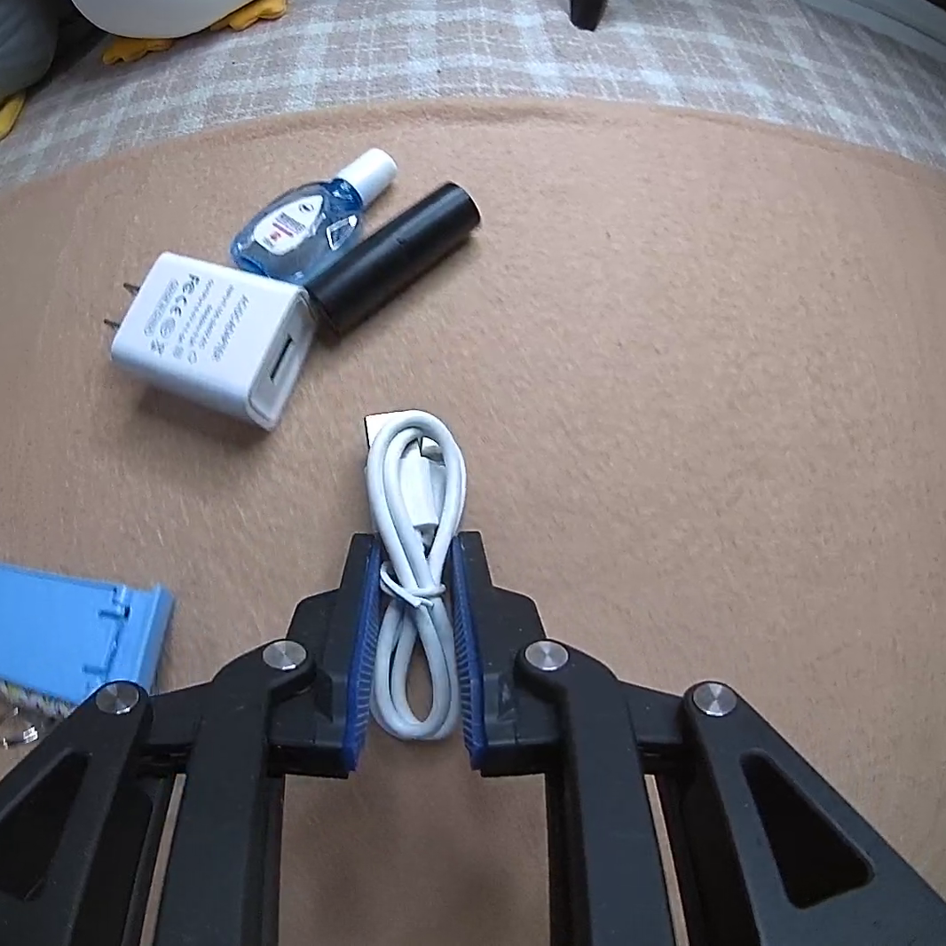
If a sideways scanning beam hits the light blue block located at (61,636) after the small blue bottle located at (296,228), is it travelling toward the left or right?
left

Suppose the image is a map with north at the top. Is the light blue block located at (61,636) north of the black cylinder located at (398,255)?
no

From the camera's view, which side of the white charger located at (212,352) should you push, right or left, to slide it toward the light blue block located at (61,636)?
right

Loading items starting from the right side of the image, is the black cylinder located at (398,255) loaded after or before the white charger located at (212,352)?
before

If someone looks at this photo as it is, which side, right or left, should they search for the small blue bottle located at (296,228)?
left

